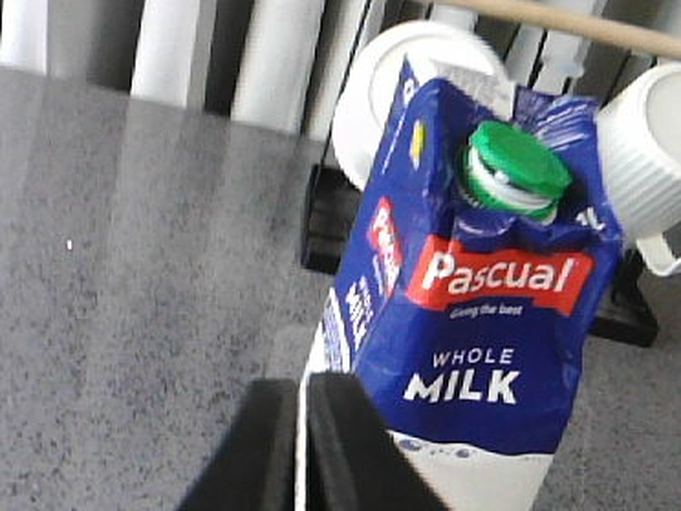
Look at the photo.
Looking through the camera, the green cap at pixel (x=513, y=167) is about 24.2 centimetres away.
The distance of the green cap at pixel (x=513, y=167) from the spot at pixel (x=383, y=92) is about 23.2 centimetres.
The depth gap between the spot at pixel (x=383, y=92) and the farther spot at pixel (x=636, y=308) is 12.1 centimetres.
